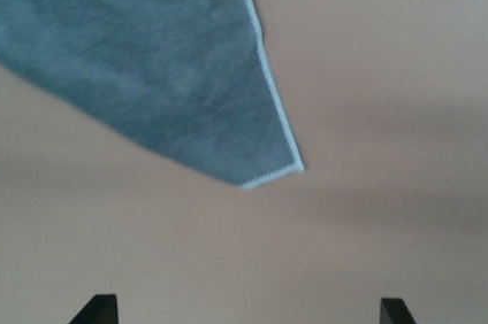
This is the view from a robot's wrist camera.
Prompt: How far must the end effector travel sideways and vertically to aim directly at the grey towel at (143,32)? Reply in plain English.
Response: Slide 10.9 cm left and 13.0 cm up.

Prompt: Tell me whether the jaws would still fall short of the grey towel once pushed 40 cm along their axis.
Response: Nope.

